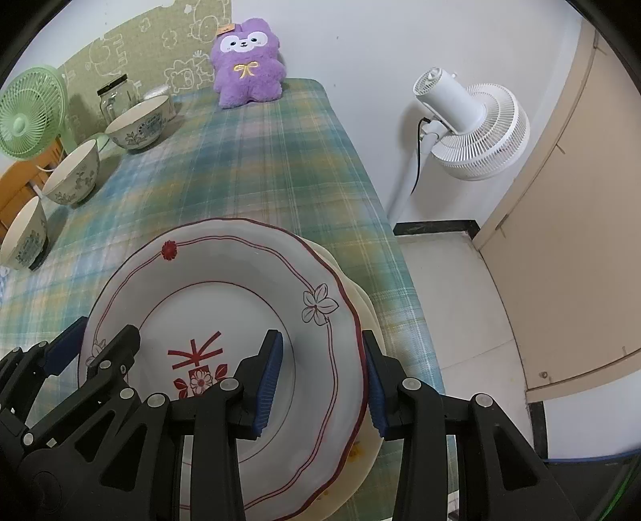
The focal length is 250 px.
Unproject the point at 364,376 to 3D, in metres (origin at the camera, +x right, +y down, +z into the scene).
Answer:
(0.018, 0.040, 0.091)

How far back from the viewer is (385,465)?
12.6 centimetres

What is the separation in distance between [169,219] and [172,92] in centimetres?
45.8

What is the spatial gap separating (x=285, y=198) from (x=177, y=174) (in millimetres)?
160

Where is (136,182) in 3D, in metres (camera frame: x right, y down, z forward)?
(-0.258, -0.129, 0.260)

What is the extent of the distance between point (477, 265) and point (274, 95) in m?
1.17

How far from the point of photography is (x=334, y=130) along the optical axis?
0.31m

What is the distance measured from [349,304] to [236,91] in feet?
1.43

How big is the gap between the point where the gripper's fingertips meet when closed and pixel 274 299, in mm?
35

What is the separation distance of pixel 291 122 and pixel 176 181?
0.19 meters

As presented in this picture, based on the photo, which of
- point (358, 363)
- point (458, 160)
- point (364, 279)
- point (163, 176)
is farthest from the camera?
point (458, 160)

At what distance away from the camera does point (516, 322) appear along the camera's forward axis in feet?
2.88

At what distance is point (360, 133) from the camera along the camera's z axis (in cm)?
62.1

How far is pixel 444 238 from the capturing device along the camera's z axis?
44.88 inches

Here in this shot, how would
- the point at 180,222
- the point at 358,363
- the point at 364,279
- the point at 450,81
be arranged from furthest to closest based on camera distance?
the point at 450,81 → the point at 180,222 → the point at 364,279 → the point at 358,363

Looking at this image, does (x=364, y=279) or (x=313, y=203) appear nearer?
(x=364, y=279)

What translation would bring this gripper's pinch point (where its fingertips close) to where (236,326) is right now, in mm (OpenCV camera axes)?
(-49, -6, 6)

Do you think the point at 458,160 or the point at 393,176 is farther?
the point at 393,176

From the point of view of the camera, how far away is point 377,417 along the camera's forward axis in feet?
0.24

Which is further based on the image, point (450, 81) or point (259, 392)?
point (450, 81)

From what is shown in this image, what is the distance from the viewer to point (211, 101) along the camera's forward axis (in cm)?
38.7

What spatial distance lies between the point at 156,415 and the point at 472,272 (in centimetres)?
128.5

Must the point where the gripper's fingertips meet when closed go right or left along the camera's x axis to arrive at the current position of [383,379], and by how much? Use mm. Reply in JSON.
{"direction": "right", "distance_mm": 22}

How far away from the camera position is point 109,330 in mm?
115

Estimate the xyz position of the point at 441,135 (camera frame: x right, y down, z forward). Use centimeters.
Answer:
(28.6, -32.5, 45.8)

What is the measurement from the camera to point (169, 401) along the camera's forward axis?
6.3 centimetres

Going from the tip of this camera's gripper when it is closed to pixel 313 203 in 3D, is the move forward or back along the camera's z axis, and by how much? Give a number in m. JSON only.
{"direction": "forward", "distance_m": 0.104}
